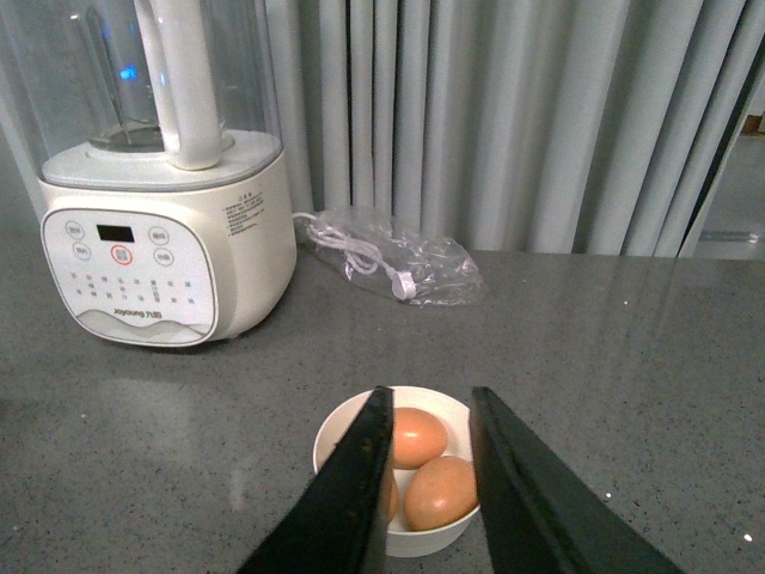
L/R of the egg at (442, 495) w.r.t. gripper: Right
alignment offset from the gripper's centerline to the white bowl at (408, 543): 0.2 in right / 7.5 in down
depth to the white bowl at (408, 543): 10.7 in
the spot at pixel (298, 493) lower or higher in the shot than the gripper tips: Lower
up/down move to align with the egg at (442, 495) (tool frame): 6.9 in down
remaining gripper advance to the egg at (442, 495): 4.2 in
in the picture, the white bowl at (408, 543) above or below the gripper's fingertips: Below
